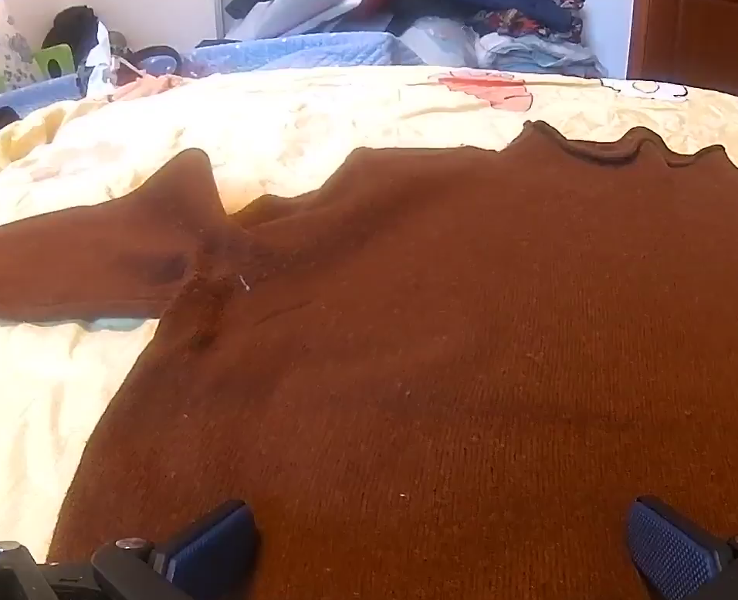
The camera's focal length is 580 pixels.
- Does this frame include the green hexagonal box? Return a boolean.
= False
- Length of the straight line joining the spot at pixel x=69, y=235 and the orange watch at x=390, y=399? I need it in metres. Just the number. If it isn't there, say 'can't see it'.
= can't see it
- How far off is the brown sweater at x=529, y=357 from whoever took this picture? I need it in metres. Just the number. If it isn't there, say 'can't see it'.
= 0.192
